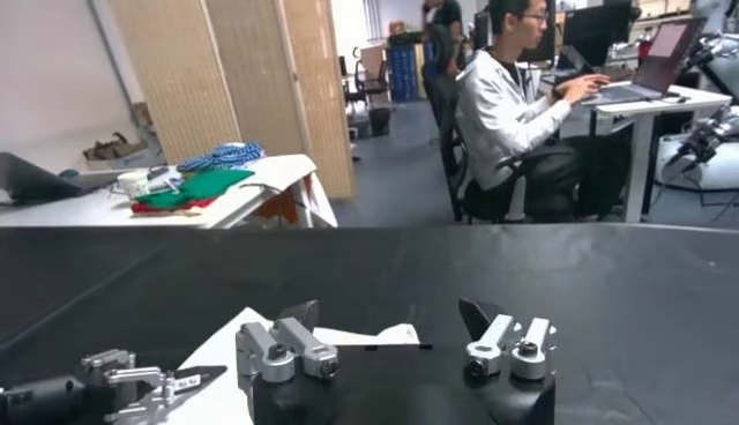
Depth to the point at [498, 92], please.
About 152.9 cm.
